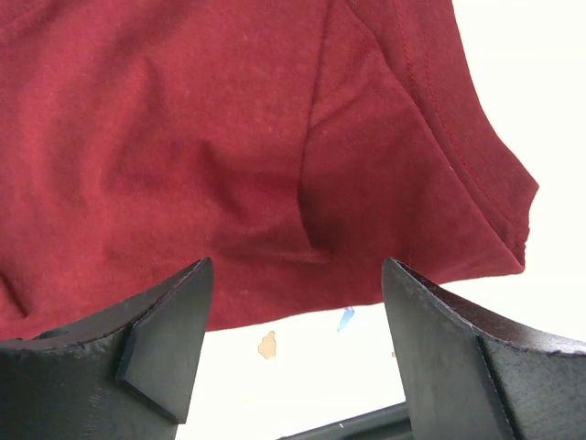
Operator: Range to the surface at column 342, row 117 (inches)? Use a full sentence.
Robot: Measured from the camera, the surface at column 342, row 117 is 6.1 in away.
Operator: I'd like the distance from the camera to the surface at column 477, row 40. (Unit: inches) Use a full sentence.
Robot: Along the camera's viewing axis, the surface at column 477, row 40 is 5.5 in out.
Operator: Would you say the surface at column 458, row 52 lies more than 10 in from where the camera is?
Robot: nope
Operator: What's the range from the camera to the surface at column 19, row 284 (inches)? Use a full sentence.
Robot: The surface at column 19, row 284 sits 7.5 in from the camera.
